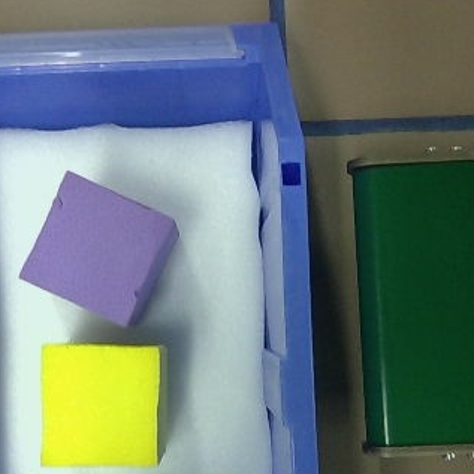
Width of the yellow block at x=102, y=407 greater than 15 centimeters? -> No
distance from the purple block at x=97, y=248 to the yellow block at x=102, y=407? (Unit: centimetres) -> 8.0
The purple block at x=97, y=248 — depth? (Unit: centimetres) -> 35.3
